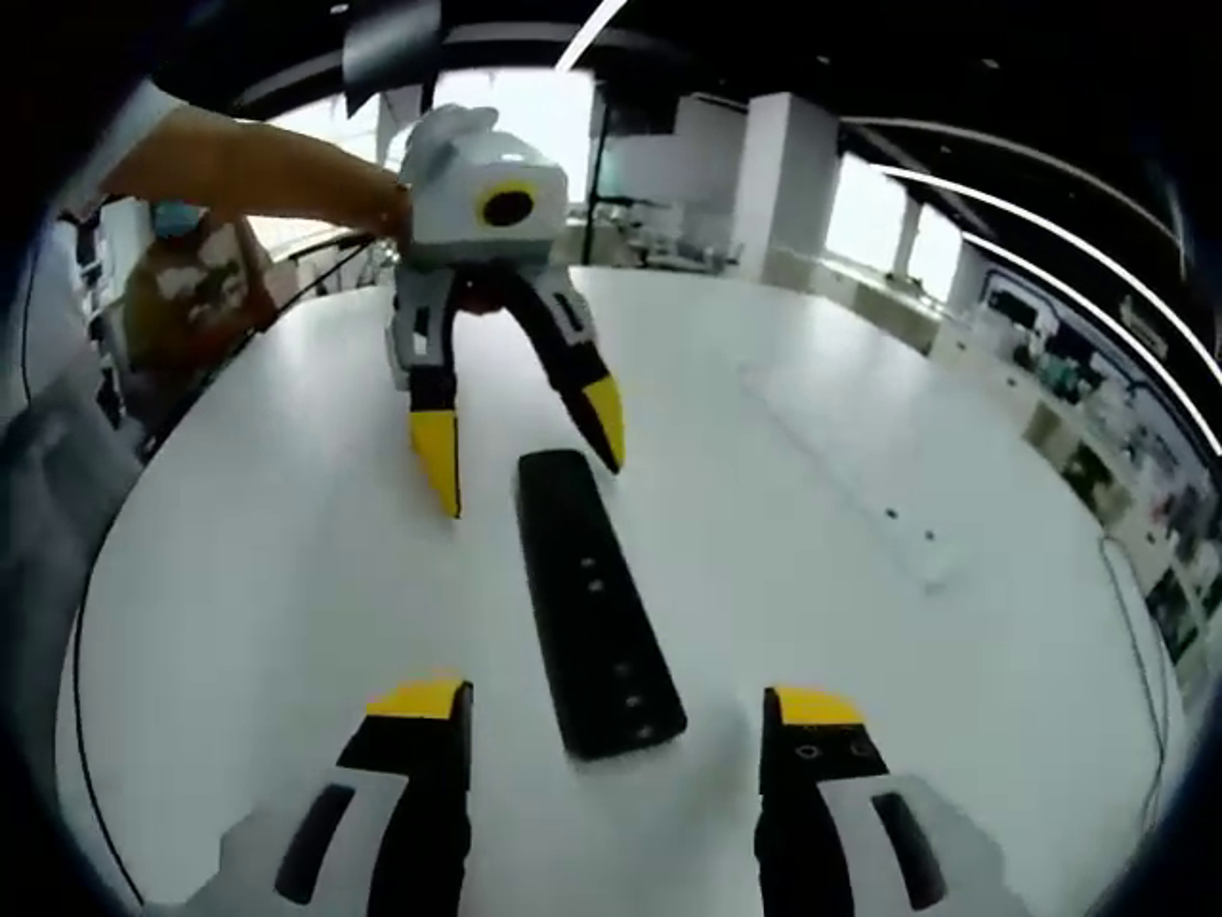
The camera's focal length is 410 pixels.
[request] Edge to edge, how wide is the black remote at (617,702)?
[reply] 4 centimeters
[request] distance camera the black remote at (617,702)
[reply] 12 centimeters
